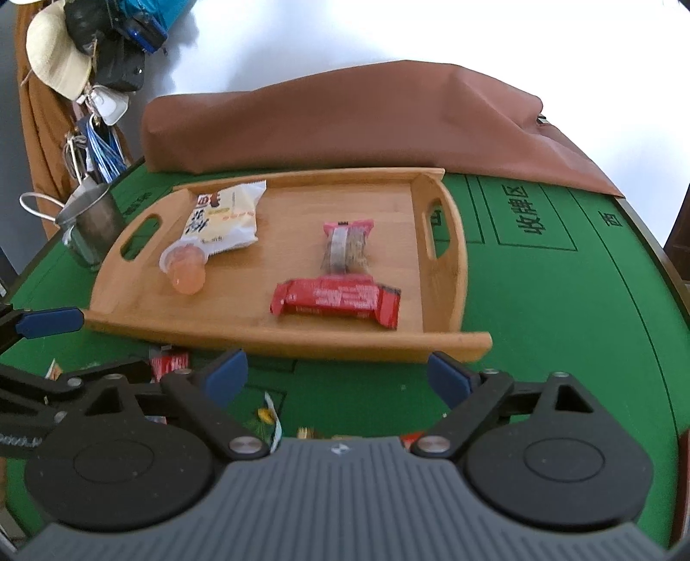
1. depth of the white-and-yellow snack packet
30.9 centimetres
2. Locate a red bar with one point.
(341,300)
3. Give the pixel coordinates of a pink jelly cup.
(185,267)
4. Depth of the surface at (215,351) from the viewer?
23.5 centimetres
5. How far from the camera would you say the surface at (183,219) is?
37.8 centimetres
6. Estimate how far from the lens the pink-ended wrapped snack is.
25.9 centimetres
